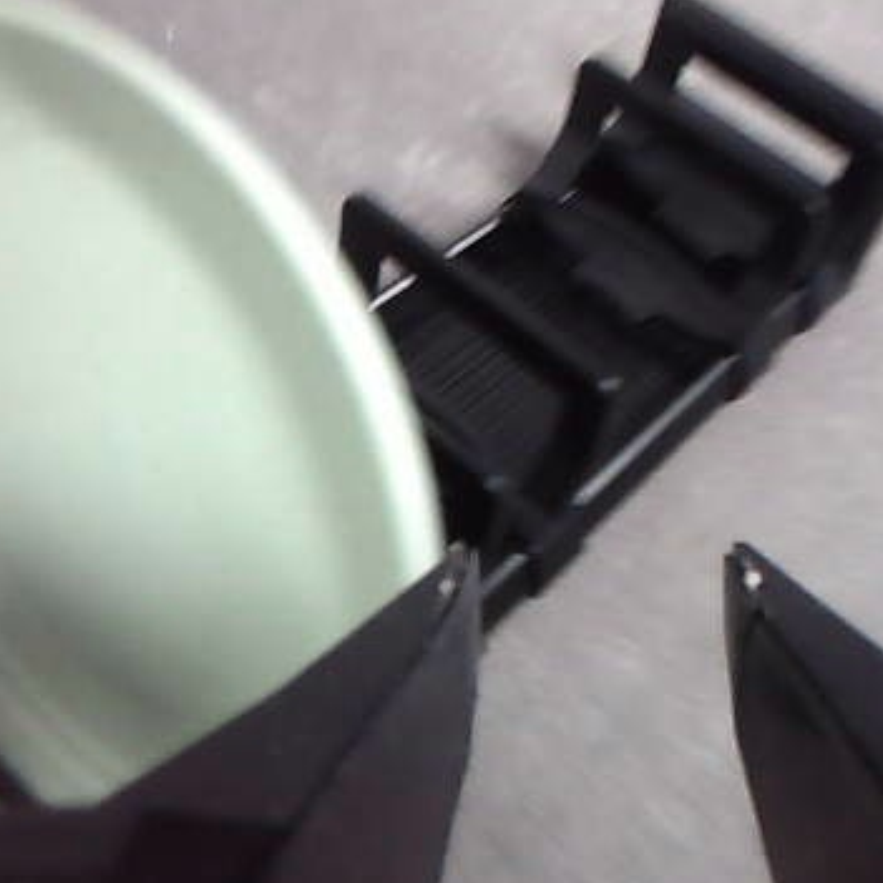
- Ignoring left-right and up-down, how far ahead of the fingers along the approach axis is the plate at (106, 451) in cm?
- 11.4 cm.
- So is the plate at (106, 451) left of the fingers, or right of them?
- Left.
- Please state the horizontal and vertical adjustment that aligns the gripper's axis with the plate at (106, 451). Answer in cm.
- Left by 10.9 cm, down by 3.7 cm.
